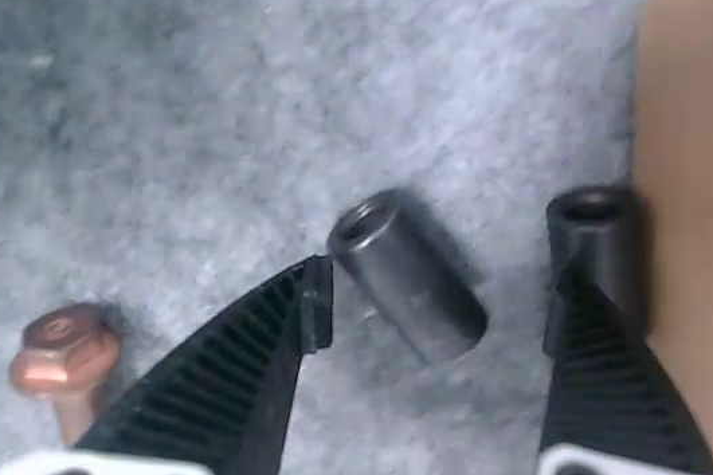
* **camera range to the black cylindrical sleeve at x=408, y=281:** 11.6 centimeters
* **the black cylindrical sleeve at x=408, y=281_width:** 1.6 centimeters
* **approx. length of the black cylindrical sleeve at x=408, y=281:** 3.7 centimeters
